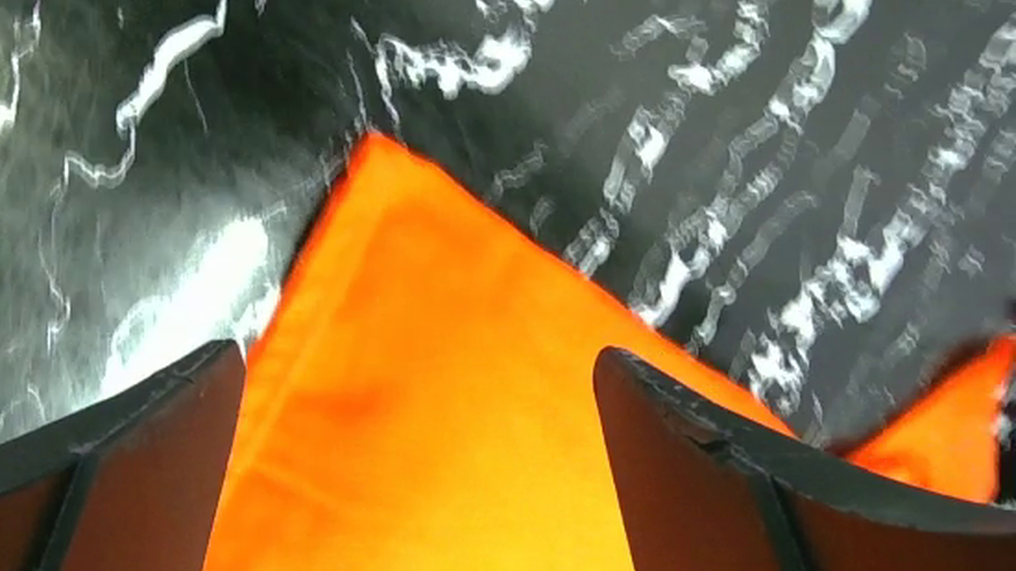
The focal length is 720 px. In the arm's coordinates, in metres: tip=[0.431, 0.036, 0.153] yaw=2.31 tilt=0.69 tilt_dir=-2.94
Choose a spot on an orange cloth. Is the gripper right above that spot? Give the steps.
Orange cloth: pixel (418, 551)
Spot straight below the gripper: (274, 221)
Offset right in the picture ≈ 0.055 m
Offset up in the picture ≈ -0.154 m
Picture right, in the arm's axes = (cos(yaw), sin(yaw)) = (cos(2.31), sin(2.31)) = (-0.674, 0.739)
Picture up, in the arm's axes = (-sin(yaw), cos(yaw)) = (-0.739, -0.674)
Move = offset right · picture right + offset up · picture up = 0.055 · (-0.674, 0.739) + (-0.154) · (-0.739, -0.674) = (0.077, 0.144) m
New position = tip + move = (0.431, 0.036) + (0.077, 0.144) = (0.508, 0.180) m
Distance to move = √(0.077² + 0.144²) = 0.163 m
Lined up (within 0.02 m)? 0.163 ≥ 0.02, so no
